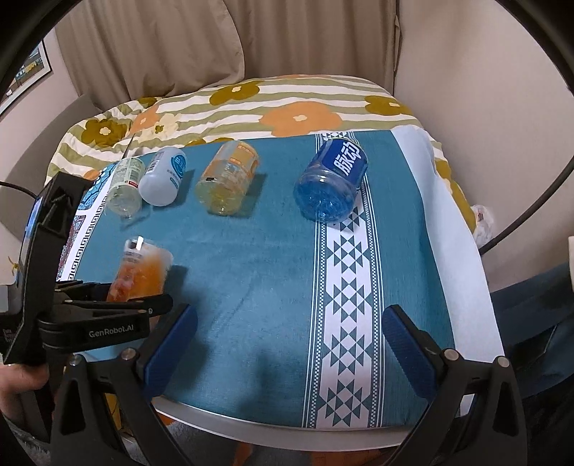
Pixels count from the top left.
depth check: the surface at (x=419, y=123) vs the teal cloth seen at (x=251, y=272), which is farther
the surface at (x=419, y=123)
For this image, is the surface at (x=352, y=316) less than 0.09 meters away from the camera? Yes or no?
no
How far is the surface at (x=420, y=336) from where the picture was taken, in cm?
approx. 7.6 centimeters
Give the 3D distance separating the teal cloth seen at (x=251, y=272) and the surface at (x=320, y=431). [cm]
approx. 17.1 centimeters
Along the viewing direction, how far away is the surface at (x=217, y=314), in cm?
approx. 20.4 centimeters
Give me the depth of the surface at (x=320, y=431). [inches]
approx. 5.4 inches
